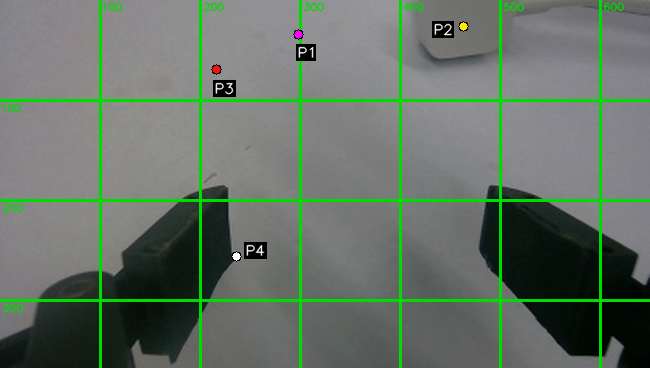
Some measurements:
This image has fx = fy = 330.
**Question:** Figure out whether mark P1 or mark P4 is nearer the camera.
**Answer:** Comparing how far mark P4 and mark P1 are from the camera, the nearer is mark P4.

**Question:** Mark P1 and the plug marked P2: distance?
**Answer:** Measured point to point, mark P1 and the plug marked P2 are 0.072 metres apart.

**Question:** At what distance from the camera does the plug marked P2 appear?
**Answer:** In camera coordinates, the plug marked P2 has a depth of 0.136 metres.

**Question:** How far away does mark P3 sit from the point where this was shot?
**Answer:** Relative to the camera, mark P3 sits at a depth of 0.148 metres.

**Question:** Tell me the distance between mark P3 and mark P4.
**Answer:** The distance separating mark P3 and mark P4 is roughly 0.083 metres.

